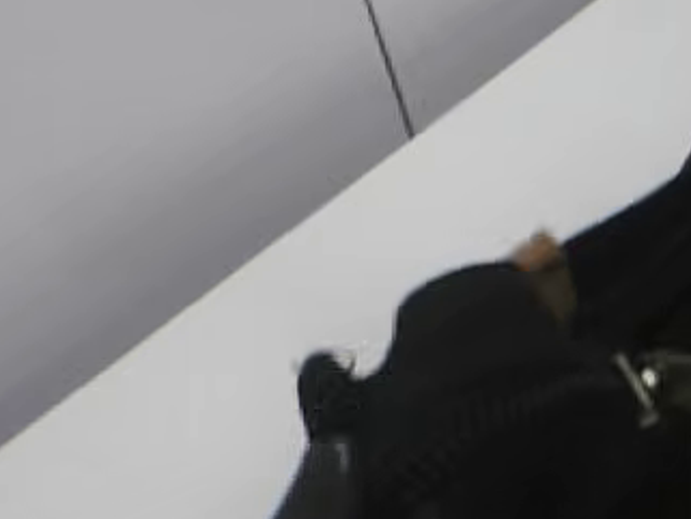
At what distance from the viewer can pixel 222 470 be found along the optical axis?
18.06 inches

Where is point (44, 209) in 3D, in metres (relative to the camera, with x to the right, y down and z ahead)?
(-0.158, -0.026, 0.559)

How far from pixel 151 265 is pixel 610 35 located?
0.295 m

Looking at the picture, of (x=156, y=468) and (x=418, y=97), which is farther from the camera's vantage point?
(x=418, y=97)

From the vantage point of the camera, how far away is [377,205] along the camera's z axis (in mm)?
559

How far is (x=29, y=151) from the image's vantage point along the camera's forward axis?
0.541 m

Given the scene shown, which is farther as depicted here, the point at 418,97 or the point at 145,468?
the point at 418,97

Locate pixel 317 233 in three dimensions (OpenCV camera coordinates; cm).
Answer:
(-1.5, -1.4, 55.9)

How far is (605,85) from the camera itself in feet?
1.865

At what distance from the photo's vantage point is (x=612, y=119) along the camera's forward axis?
0.545m

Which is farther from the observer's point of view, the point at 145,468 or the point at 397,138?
the point at 397,138

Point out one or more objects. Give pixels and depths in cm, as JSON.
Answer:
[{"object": "grey panelled wall", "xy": [57, 35], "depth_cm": 52.2}]

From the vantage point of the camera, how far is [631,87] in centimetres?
56.0

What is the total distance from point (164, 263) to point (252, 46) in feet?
0.447

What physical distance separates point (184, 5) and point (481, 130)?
172 millimetres

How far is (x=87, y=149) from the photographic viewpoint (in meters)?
0.558

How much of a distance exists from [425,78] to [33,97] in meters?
0.251

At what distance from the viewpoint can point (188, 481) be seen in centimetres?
45.8
